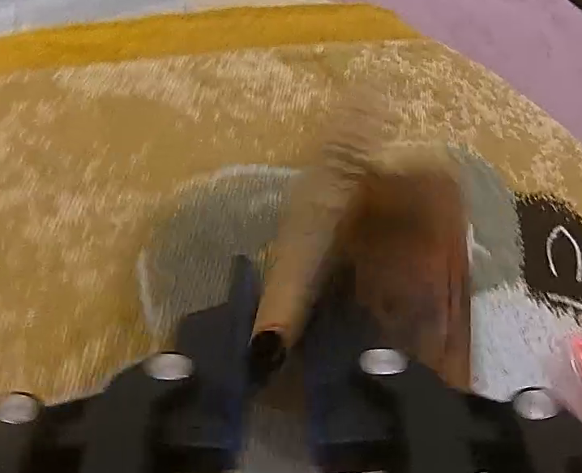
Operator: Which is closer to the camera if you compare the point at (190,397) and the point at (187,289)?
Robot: The point at (190,397)
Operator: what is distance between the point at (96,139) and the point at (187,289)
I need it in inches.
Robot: Roughly 2.1 inches
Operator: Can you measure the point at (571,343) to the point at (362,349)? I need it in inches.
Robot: Roughly 4.6 inches
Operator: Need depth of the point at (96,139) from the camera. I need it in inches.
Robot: Roughly 5.6 inches
